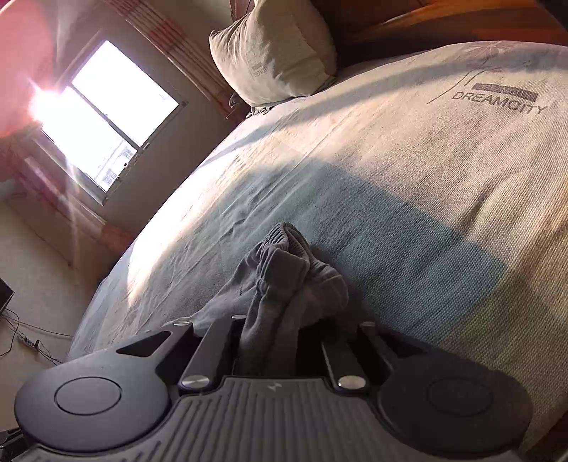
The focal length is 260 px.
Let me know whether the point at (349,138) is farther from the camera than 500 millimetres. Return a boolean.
false

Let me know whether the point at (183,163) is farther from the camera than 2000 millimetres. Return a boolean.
true

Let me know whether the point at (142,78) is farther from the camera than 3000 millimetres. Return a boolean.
false

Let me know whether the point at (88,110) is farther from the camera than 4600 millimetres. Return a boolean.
false

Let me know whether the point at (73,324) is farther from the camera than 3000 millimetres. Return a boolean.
false

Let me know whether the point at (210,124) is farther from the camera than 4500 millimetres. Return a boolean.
false

